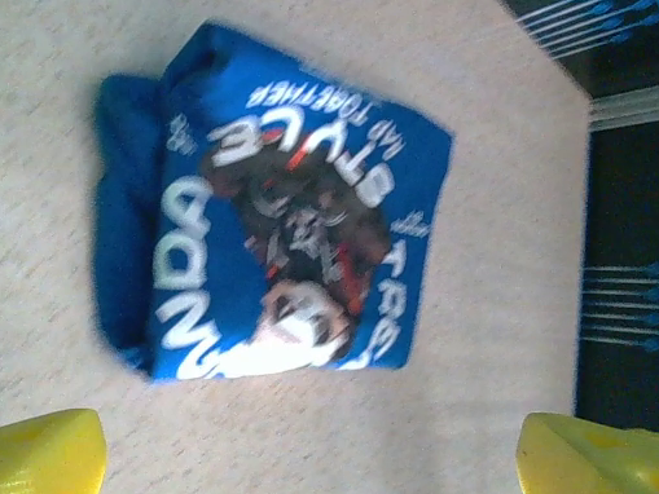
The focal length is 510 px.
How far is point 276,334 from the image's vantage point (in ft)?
0.983

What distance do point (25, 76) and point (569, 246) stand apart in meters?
0.725

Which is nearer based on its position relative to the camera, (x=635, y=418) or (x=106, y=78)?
(x=106, y=78)

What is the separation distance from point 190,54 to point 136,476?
0.783 ft

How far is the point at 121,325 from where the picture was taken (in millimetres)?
269

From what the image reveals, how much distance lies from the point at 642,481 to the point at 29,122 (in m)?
0.283

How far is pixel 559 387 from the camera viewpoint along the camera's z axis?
2.385 feet

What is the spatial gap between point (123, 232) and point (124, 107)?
0.066m

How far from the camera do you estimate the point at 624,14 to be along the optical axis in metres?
0.624

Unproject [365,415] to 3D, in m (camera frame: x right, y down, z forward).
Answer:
(0.031, 0.144, 0.429)

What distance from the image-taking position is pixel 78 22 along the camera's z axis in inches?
10.52

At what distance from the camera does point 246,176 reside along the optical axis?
0.314 meters

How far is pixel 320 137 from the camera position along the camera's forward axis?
334mm

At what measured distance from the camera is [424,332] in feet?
1.615

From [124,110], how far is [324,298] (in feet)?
0.542

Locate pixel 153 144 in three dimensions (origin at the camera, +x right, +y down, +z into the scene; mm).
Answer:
(-93, -55, 263)

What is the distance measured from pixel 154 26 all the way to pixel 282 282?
0.569ft

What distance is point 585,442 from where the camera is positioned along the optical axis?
78 mm

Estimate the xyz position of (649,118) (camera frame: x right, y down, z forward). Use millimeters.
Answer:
(484, -195, 786)

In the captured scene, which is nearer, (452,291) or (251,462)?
(251,462)

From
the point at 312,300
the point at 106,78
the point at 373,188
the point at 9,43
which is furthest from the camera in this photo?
the point at 373,188

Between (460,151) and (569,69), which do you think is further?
(569,69)

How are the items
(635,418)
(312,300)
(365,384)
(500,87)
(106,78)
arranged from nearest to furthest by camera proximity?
(106,78) < (312,300) < (365,384) < (500,87) < (635,418)
